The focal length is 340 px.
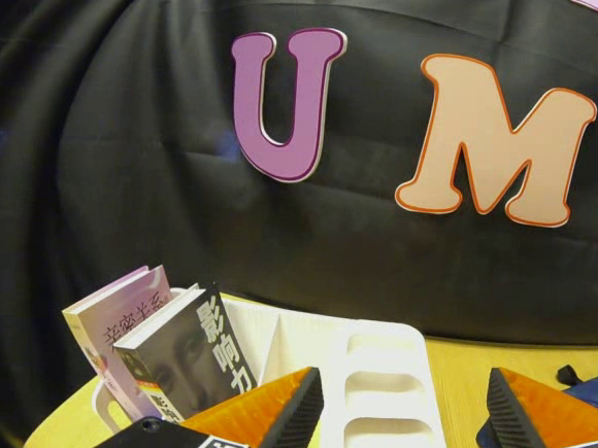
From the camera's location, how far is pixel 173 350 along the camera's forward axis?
273mm

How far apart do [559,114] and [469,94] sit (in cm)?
16.2

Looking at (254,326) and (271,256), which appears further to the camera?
(271,256)

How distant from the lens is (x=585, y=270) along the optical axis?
46.4 centimetres

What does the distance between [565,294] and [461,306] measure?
23.0 centimetres

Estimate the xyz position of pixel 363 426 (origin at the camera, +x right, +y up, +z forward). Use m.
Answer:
(0.041, -0.210, 0.247)

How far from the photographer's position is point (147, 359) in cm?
23.3

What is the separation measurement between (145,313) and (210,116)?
1.450 ft

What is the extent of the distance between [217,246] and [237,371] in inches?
14.87

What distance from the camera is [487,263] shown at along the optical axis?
1.740 ft

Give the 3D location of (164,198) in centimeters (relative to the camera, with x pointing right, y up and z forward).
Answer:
(-29.9, 6.2, 67.9)

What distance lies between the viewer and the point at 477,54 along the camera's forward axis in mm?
421

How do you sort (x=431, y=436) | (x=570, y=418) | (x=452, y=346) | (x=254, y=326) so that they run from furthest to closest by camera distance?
(x=452, y=346), (x=254, y=326), (x=431, y=436), (x=570, y=418)

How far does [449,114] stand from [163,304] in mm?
519

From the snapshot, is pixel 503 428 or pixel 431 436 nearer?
pixel 503 428

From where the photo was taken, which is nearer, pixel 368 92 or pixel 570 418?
pixel 570 418

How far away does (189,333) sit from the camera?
307 millimetres

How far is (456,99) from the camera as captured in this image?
44.9cm

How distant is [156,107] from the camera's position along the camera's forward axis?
63.1cm

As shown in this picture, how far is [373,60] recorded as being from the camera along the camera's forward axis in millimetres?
483

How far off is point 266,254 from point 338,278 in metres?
0.160

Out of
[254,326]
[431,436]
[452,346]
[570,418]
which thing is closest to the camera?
[570,418]

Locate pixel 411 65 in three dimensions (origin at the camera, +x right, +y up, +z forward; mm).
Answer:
(163, 301, 463)
